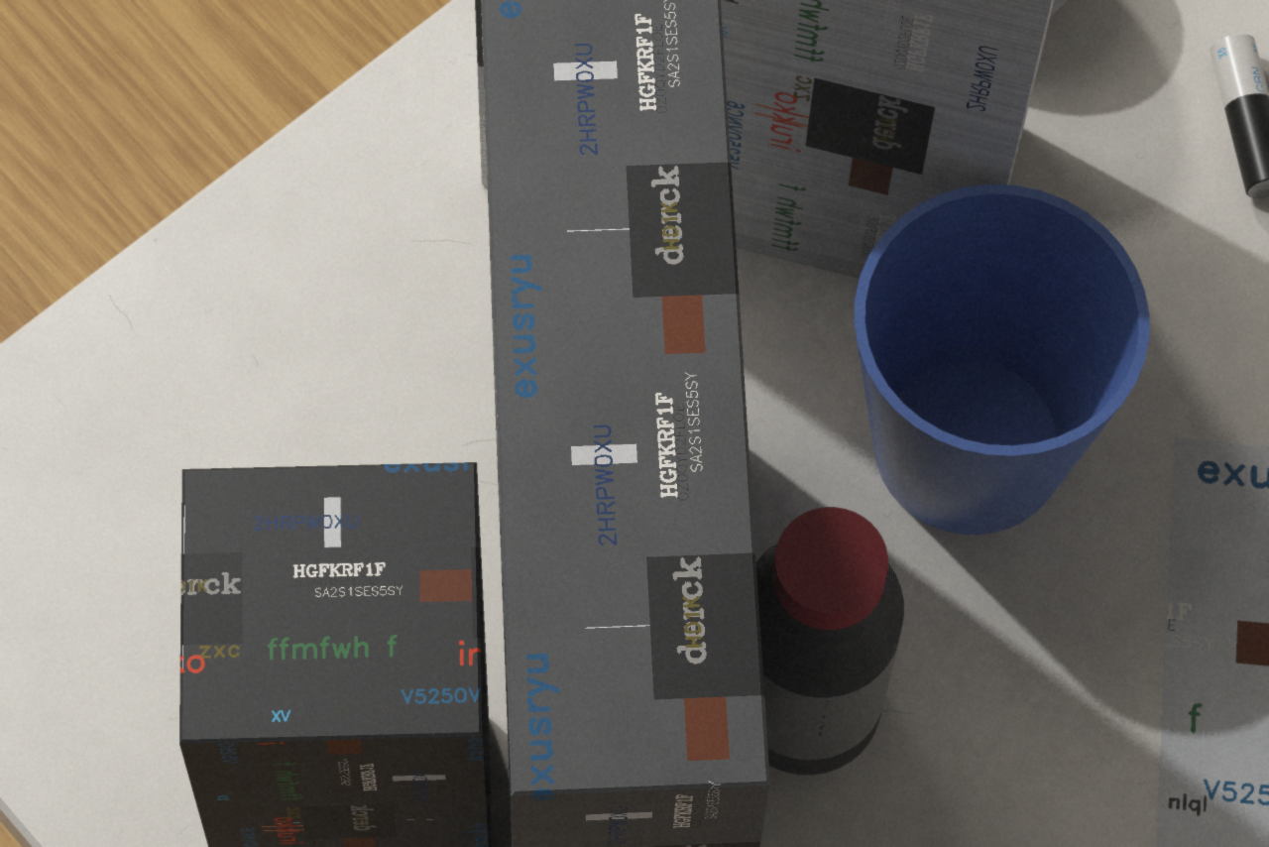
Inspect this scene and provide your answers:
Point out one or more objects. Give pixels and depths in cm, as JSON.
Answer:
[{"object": "bottle", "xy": [826, 639], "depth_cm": 108.5}, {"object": "cup", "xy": [993, 350], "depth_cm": 121.5}]

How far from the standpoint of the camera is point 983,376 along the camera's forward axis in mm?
1220

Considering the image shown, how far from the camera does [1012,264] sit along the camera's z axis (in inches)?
46.18

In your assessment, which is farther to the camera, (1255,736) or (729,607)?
(1255,736)

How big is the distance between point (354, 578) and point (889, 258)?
0.752 ft

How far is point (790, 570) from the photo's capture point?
1.072 metres

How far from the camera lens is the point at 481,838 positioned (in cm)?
104.8

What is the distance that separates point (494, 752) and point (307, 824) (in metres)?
0.152

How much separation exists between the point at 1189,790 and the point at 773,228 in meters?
0.207

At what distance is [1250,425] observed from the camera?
122.0cm

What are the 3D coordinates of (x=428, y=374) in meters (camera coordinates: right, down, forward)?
(-0.062, -0.015, 1.221)

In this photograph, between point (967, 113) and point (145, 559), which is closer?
point (967, 113)

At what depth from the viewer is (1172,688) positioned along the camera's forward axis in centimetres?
118.8

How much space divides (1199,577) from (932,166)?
0.152 meters

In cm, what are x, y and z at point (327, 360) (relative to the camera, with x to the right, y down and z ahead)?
(-9.2, -1.9, 122.2)

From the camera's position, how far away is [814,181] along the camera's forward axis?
1182 millimetres

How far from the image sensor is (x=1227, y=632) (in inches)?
47.04

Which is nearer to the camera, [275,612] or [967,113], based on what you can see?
[275,612]
